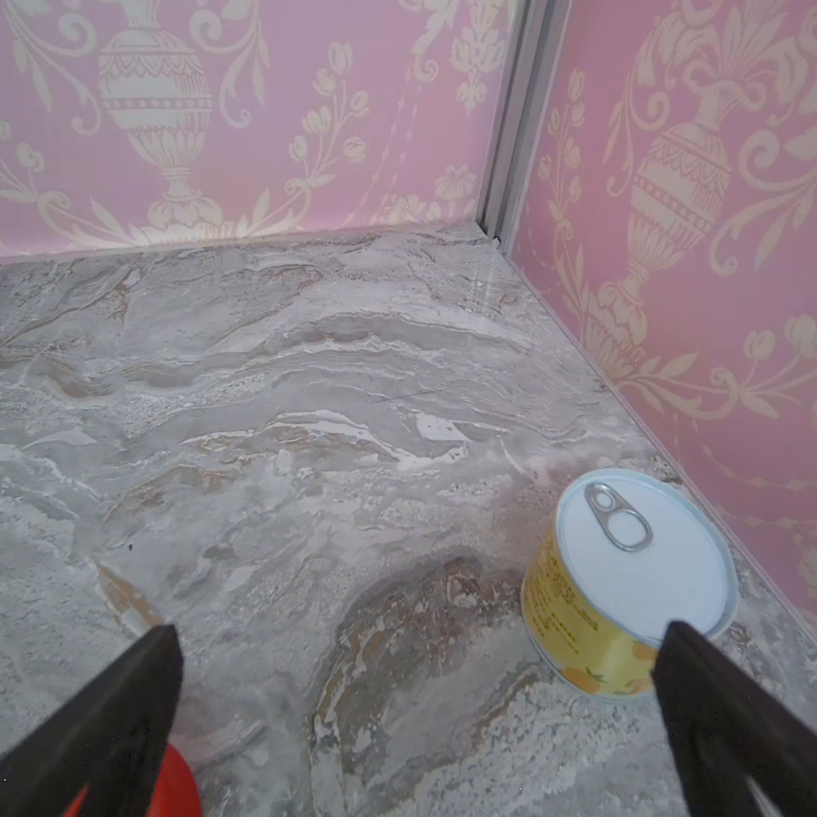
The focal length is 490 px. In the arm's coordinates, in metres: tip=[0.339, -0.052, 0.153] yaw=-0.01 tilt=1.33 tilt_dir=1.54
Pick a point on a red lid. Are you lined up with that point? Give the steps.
Red lid: at (174, 784)
Where the gripper would land if lowered vertically: (385, 814)
Gap right in the picture ≈ -0.075 m
Gap up in the picture ≈ 0.003 m
Picture right, in the arm's axes = (cos(yaw), sin(yaw)) = (cos(-0.01), sin(-0.01)) = (1.000, -0.010)
Picture up, in the arm's axes = (-sin(yaw), cos(yaw)) = (0.010, 1.000)
Move = gap right × picture right + gap up × picture up = -0.075 × (1.000, -0.010) + 0.003 × (0.010, 1.000) = (-0.075, 0.004) m
Target = tip + move = (0.339, -0.052) + (-0.075, 0.004) = (0.264, -0.048) m
Length of the move = √((-0.075)² + 0.004²) = 0.075 m
Lined up (within 0.02 m)? 0.075 ≥ 0.02, so no
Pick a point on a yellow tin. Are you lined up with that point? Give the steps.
Yellow tin: at (630, 589)
Where the gripper would land if lowered vertically: (385, 814)
Gap right in the picture ≈ 0.091 m
Gap up in the picture ≈ 0.057 m
Picture right, in the arm's axes = (cos(yaw), sin(yaw)) = (cos(-0.01), sin(-0.01)) = (1.000, -0.010)
Picture up, in the arm's axes = (-sin(yaw), cos(yaw)) = (0.010, 1.000)
Move = gap right × picture right + gap up × picture up = 0.091 × (1.000, -0.010) + 0.057 × (0.010, 1.000) = (0.092, 0.056) m
Target = tip + move = (0.339, -0.052) + (0.092, 0.056) = (0.431, 0.004) m
Length of the move = √(0.092² + 0.056²) = 0.108 m
Lined up (within 0.02 m)? 0.108 ≥ 0.02, so no
